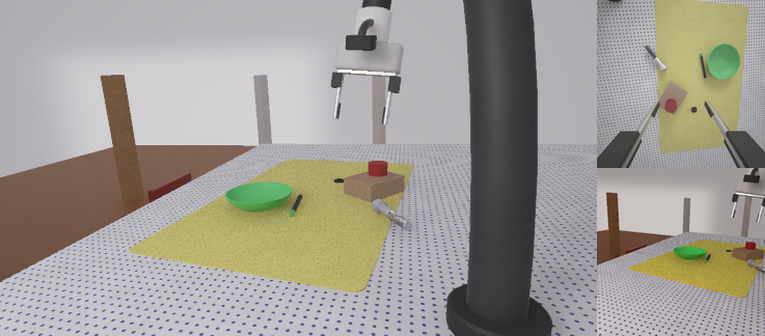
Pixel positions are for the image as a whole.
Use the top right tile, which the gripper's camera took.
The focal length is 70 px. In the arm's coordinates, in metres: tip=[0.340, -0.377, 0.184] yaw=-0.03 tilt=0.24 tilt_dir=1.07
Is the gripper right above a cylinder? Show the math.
Cylinder: pixel (670, 105)
Where the gripper would land: (678, 90)
Gap right in the picture ≈ -0.026 m
Gap up in the picture ≈ -0.044 m
Picture right, in the arm's axes = (cos(yaw), sin(yaw)) = (cos(-0.03), sin(-0.03)) = (1.000, -0.030)
Picture up, in the arm's axes = (-sin(yaw), cos(yaw)) = (0.030, 1.000)
Move = gap right · picture right + gap up · picture up = -0.026 · (1.000, -0.030) + (-0.044) · (0.030, 1.000) = (-0.027, -0.043) m
Goal = tip + move = (0.340, -0.377) + (-0.027, -0.043) = (0.313, -0.420) m
Length of the move = √((-0.027)² + (-0.043)²) = 0.051 m
Lined up (within 0.02 m)? 0.051 ≥ 0.02, so no
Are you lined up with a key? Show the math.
Key: pixel (693, 110)
Where the gripper would land: (678, 90)
Gap right in the picture ≈ 0.065 m
Gap up in the picture ≈ -0.091 m
Picture right, in the arm's axes = (cos(yaw), sin(yaw)) = (cos(-0.03), sin(-0.03)) = (1.000, -0.030)
Picture up, in the arm's axes = (-sin(yaw), cos(yaw)) = (0.030, 1.000)
Move = gap right · picture right + gap up · picture up = 0.065 · (1.000, -0.030) + (-0.091) · (0.030, 1.000) = (0.062, -0.093) m
Goal = tip + move = (0.340, -0.377) + (0.062, -0.093) = (0.402, -0.470) m
Length of the move = √(0.062² + (-0.093)²) = 0.112 m
Lined up (within 0.02 m)? 0.112 ≥ 0.02, so no
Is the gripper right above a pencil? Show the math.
Pencil: pixel (703, 66)
Where the gripper would land: (678, 90)
Gap right in the picture ≈ 0.102 m
Gap up in the picture ≈ 0.089 m
Picture right, in the arm's axes = (cos(yaw), sin(yaw)) = (cos(-0.03), sin(-0.03)) = (1.000, -0.030)
Picture up, in the arm's axes = (-sin(yaw), cos(yaw)) = (0.030, 1.000)
Move = gap right · picture right + gap up · picture up = 0.102 · (1.000, -0.030) + 0.089 · (0.030, 1.000) = (0.105, 0.086) m
Goal = tip + move = (0.340, -0.377) + (0.105, 0.086) = (0.445, -0.291) m
Length of the move = √(0.105² + 0.086²) = 0.136 m
Lined up (within 0.02 m)? 0.136 ≥ 0.02, so no
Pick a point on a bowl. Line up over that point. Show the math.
Bowl: pixel (724, 61)
Where the gripper would land: (678, 90)
Gap right in the picture ≈ 0.193 m
Gap up in the picture ≈ 0.111 m
Picture right, in the arm's axes = (cos(yaw), sin(yaw)) = (cos(-0.03), sin(-0.03)) = (1.000, -0.030)
Picture up, in the arm's axes = (-sin(yaw), cos(yaw)) = (0.030, 1.000)
Move = gap right · picture right + gap up · picture up = 0.193 · (1.000, -0.030) + 0.111 · (0.030, 1.000) = (0.196, 0.105) m
Goal = tip + move = (0.340, -0.377) + (0.196, 0.105) = (0.536, -0.272) m
Length of the move = √(0.196² + 0.105²) = 0.222 m
Lined up before the move (within 0.02 m)? 0.222 ≥ 0.02, so no
